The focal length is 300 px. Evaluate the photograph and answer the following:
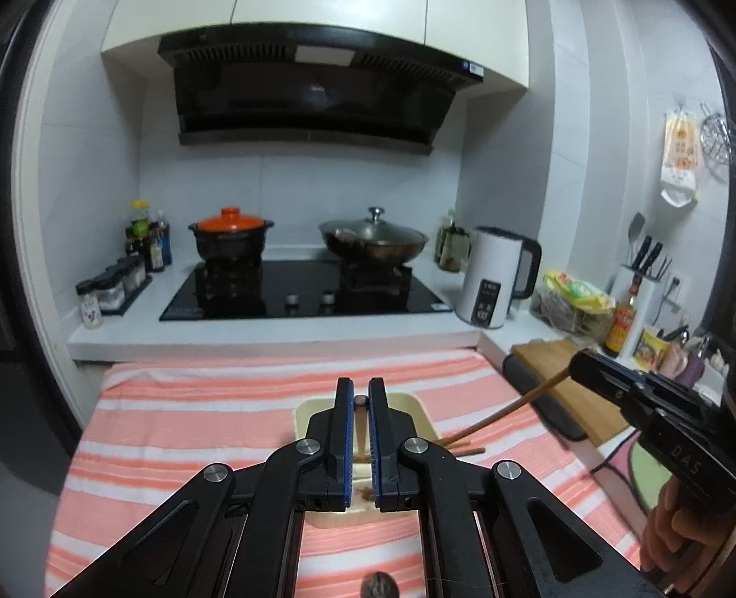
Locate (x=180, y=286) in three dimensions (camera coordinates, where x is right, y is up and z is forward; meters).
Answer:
(-0.555, 0.042, 0.765)

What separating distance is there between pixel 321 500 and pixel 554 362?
2.227 ft

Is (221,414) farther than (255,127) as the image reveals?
No

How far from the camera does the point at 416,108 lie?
84.9cm

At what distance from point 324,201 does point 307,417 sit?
2.954ft

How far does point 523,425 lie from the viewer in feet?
1.607

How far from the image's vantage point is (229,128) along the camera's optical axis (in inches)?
30.65

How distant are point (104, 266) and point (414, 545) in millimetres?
991

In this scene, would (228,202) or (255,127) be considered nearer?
(255,127)

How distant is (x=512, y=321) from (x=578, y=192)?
0.499 metres

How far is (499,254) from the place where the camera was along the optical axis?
66.9 centimetres

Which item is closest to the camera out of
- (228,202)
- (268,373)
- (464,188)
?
(268,373)

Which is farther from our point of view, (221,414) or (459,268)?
(459,268)

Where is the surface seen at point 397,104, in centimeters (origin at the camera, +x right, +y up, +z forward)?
(10.1, 63.6, 82.9)

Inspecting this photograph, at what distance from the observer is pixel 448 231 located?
3.754 ft

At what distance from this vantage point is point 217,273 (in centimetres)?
76.0

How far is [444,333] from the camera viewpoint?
700mm

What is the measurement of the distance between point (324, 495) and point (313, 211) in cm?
110.7

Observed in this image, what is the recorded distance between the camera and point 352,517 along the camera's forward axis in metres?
0.291

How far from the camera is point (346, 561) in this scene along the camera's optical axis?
0.256 meters

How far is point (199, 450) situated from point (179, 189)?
929 mm

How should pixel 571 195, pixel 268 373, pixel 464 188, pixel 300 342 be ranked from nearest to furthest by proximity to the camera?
pixel 268 373 < pixel 300 342 < pixel 571 195 < pixel 464 188

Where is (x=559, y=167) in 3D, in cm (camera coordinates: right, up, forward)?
(58.0, 40.3, 70.8)
